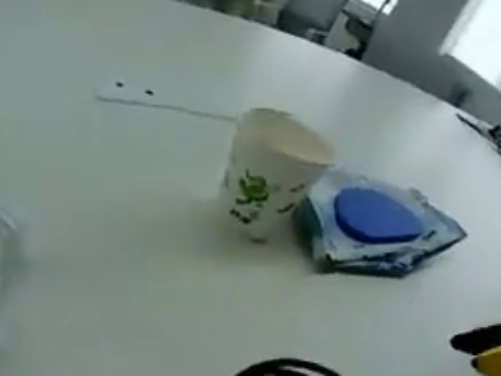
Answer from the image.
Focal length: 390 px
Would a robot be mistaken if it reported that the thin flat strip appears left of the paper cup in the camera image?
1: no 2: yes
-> 1
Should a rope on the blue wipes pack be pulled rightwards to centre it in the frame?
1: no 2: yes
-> 1
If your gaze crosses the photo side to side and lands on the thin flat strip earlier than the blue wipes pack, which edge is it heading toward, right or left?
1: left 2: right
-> 2
